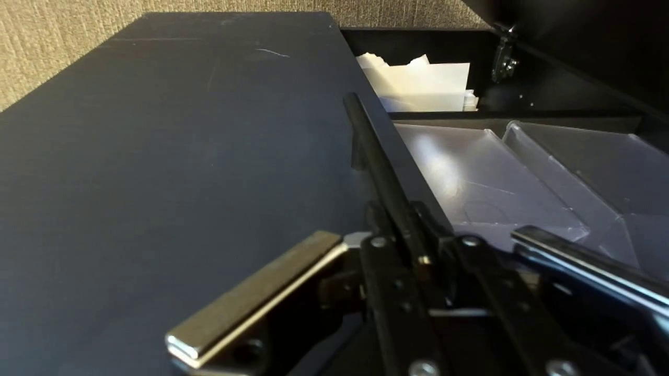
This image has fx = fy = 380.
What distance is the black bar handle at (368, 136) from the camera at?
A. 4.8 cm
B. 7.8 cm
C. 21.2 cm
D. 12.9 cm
C.
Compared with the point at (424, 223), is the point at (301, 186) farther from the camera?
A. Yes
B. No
A.
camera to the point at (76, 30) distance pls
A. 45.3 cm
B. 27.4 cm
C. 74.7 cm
C.
